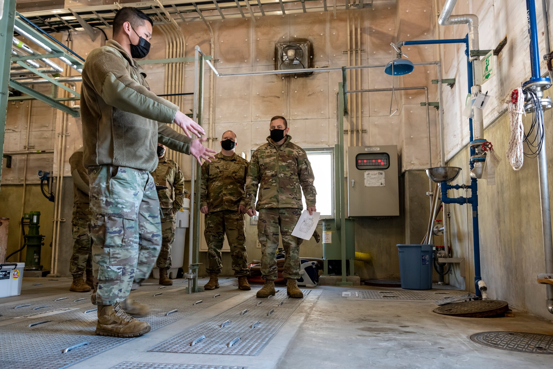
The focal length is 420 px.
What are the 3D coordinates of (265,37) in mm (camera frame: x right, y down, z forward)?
(-180, -2423, 6961)

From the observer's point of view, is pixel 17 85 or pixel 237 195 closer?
pixel 237 195

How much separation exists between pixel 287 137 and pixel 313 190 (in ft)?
1.92

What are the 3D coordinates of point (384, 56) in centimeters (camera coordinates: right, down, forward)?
(168, -199, 659)

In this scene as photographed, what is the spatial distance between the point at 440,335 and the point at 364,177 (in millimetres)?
3876

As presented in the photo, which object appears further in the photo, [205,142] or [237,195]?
[205,142]

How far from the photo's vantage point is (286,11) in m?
6.85

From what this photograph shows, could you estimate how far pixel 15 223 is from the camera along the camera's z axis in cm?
746

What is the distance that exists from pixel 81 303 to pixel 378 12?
19.3 feet

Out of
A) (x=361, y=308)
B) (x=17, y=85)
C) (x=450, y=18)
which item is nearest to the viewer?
(x=361, y=308)

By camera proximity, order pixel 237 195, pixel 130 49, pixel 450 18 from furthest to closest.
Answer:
pixel 237 195 > pixel 450 18 > pixel 130 49

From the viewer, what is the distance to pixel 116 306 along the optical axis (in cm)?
221

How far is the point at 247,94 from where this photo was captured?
6.86 meters

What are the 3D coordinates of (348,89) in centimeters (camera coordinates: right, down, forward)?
(113, -149, 662)

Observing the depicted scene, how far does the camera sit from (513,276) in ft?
10.7

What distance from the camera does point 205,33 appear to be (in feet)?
23.4

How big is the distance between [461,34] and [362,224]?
2.85 meters

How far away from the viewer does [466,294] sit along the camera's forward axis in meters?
4.14

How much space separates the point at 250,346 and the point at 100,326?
80cm

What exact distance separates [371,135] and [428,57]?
4.43 ft

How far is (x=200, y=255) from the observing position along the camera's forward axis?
6.50 meters

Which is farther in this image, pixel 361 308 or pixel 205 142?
pixel 205 142

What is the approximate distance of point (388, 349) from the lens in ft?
6.36
